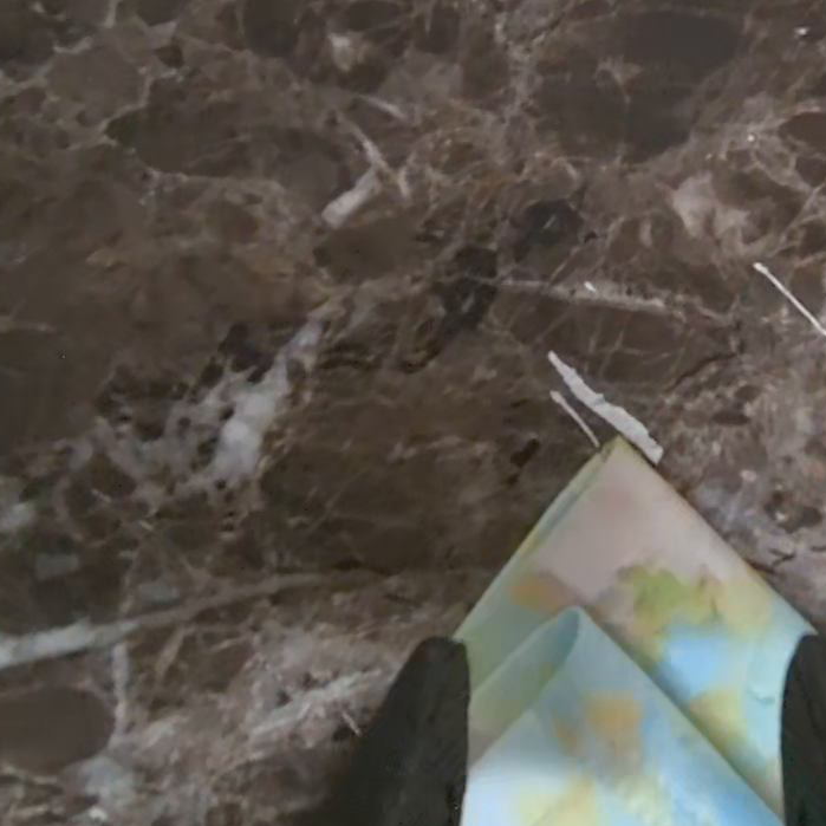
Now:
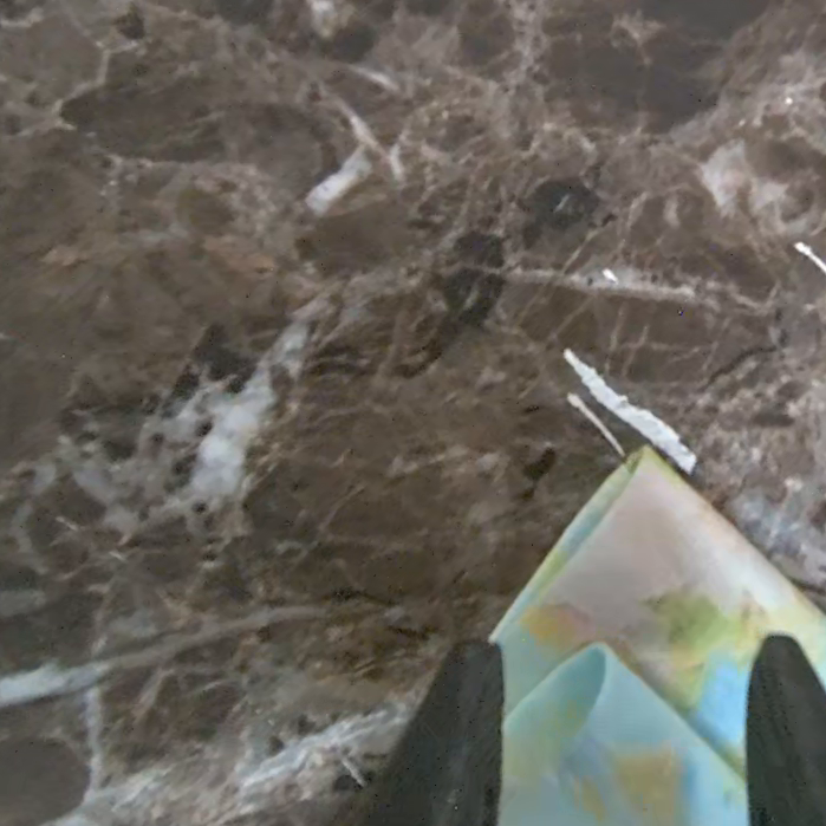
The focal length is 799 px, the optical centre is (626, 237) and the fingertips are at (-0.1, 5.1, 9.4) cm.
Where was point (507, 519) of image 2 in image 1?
[494, 501]
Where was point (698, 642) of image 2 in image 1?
[660, 607]
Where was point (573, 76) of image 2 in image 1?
[562, 111]
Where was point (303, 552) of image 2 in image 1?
[311, 526]
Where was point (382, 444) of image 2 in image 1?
[384, 432]
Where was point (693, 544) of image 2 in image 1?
[657, 523]
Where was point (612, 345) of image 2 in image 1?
[591, 349]
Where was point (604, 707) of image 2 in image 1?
[577, 658]
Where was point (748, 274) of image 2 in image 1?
[711, 289]
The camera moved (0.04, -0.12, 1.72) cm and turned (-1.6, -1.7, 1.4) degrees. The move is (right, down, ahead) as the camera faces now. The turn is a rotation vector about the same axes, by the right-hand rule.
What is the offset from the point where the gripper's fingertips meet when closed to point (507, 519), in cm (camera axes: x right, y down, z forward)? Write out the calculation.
Match in image 1: (494, 501)
Lens distortion: small
Corrected for the turn = (494, 501) rotated by (1.6, 1.7, -1.4) degrees = (525, 478)
Disparity in y = 478 - 519 = -41 px
Pixels from centre = 478 - 237 = 241 px
Depth = (focal length · move down - pixels from centre · move ahead) / disparity = (799 · (-0.12) - 241 · 1.72) / (-41) = (-95.88 - 414.52) / (-41) = -510.4 / (-41) = 12.4 cm
Right of the camera ≈ -1.9 cm
Down from the camera ≈ 4.1 cm
From the fingertips = (right, down, depth) - fingertips = (-1.9, 4.1, 12.4) - (-0.1, 5.1, 9.4) = (-1.8, -1.0, 3.0) cm
Would closing now pinch that exact spot? no
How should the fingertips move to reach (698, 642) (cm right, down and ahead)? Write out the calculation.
Match in image 1: (660, 607)
Lens distortion: small
Corrected for the turn = (660, 607) rotated by (1.6, 1.7, -1.4) degrees = (692, 580)
Disparity in y = 580 - 642 = -62 px
Pixels from centre = 580 - 237 = 343 px
Depth = (focal length · move down - pixels from centre · move ahead) / disparity = (799 · (-0.12) - 343 · 1.72) / (-62) = (-95.88 - 589.96) / (-62) = -685.84 / (-62) = 11.1 cm
Right of the camera ≈ 1.0 cm
Down from the camera ≈ 5.3 cm
From the fingertips = (right, down, depth) - fingertips = (1.0, 5.3, 11.1) - (-0.1, 5.1, 9.4) = (1.1, 0.2, 1.7) cm
Would closing now pinch that exact spot? maybe
